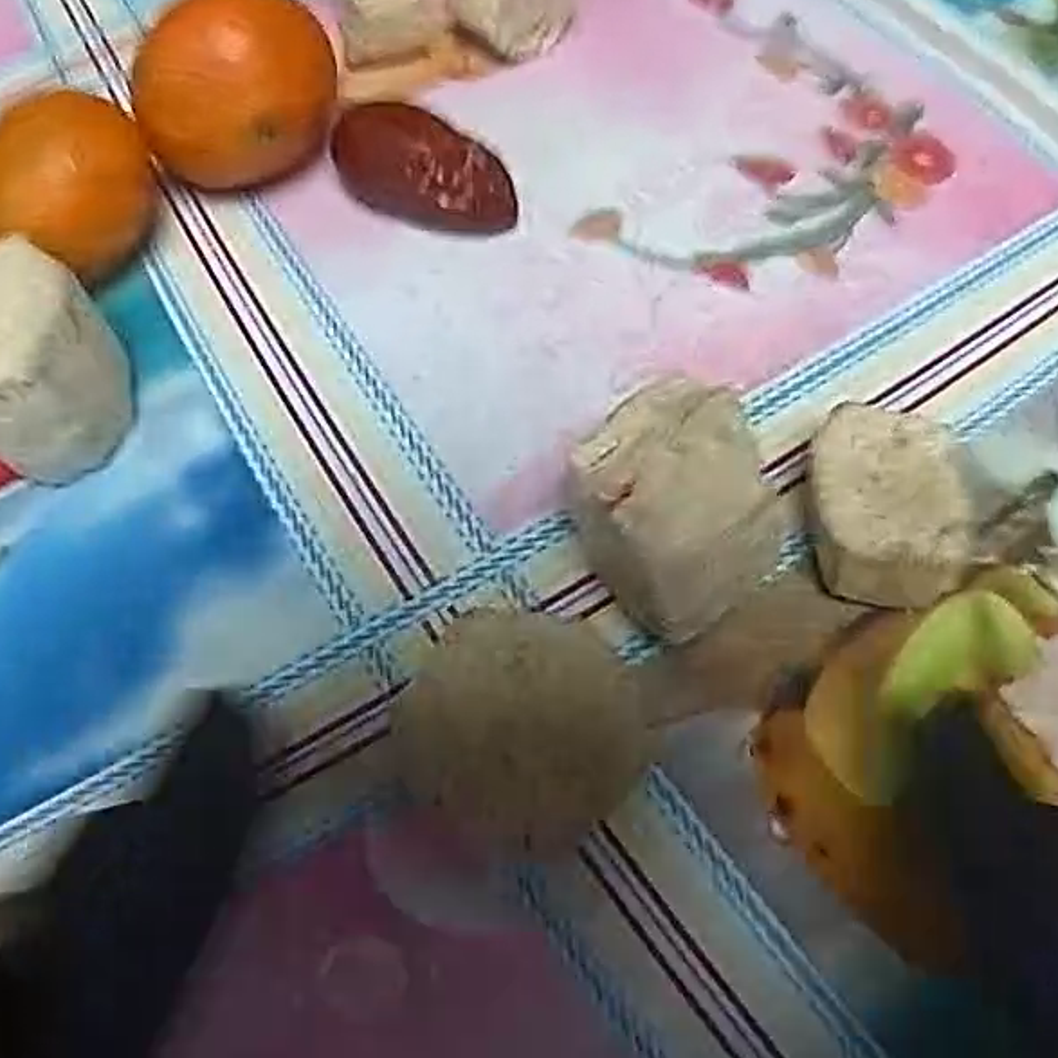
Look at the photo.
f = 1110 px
camera range to the brown fruit near (419,170) = 6 inches
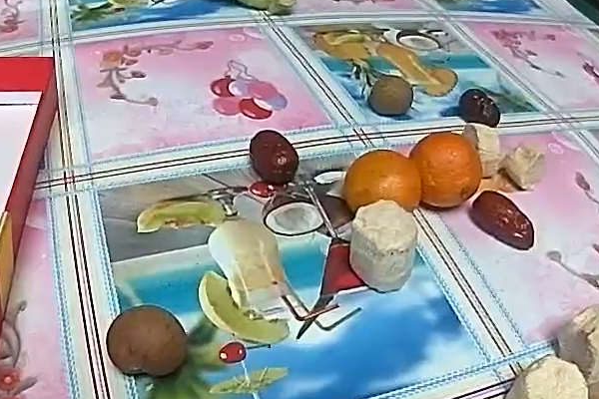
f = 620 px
camera range to the round brown fruit near (143,336) = 7 inches
